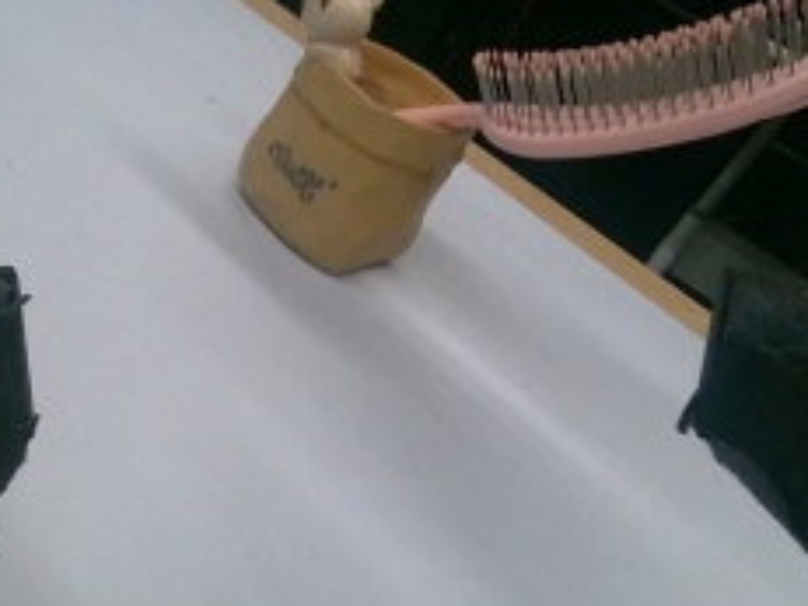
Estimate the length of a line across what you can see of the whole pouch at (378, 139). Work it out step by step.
Physical span: about 7.7 cm
Edge pixels: (278, 100), (454, 169)
Span in the image = sqrt((454 - 278)^2 + (169 - 100)^2) = 189 px
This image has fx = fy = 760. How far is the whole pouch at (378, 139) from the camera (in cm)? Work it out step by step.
Depth = focal length * physical span / span in the image = 760 * 7.7 / 189 = 31.0 cm
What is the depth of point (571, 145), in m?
0.236
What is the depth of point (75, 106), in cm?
35.6
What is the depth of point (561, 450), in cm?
28.7
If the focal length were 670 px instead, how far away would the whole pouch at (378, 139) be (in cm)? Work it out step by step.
Depth = focal length * physical span / span in the image = 670 * 7.7 / 189 = 27.3 cm
